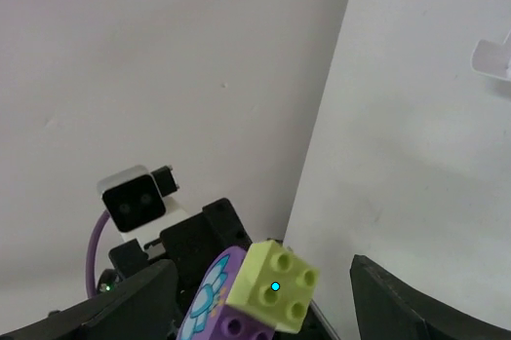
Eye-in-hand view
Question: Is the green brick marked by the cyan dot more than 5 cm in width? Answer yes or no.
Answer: no

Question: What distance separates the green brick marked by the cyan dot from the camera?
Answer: 17.3 cm

